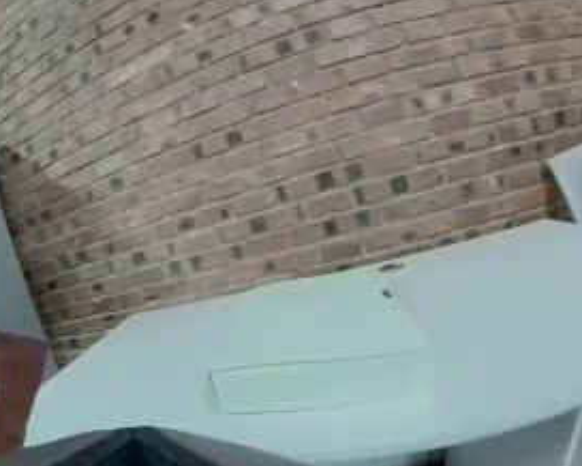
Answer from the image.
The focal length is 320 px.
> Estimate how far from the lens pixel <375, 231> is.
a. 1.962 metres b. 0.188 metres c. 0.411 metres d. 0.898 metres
d
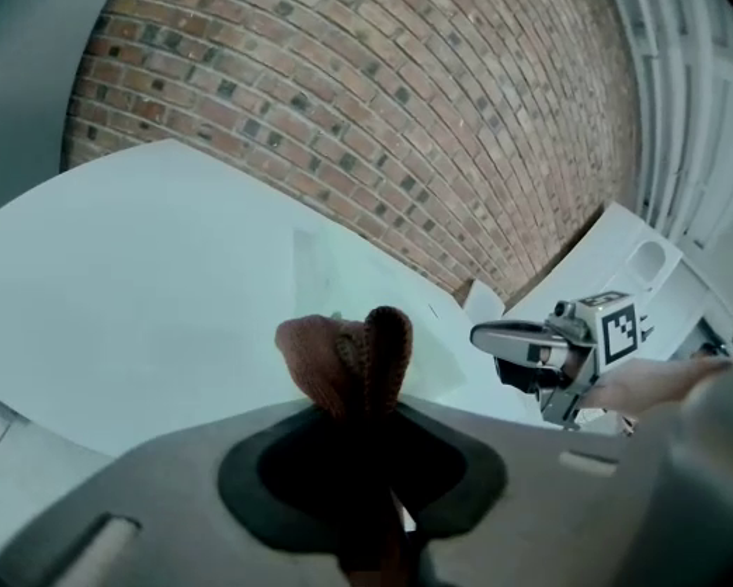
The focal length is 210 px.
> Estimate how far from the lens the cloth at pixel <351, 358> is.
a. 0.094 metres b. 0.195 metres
a
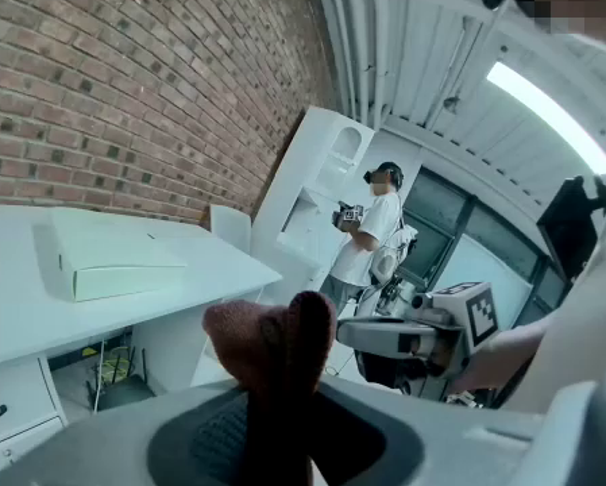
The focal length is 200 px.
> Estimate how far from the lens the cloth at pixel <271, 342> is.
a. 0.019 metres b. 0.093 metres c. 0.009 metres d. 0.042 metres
b
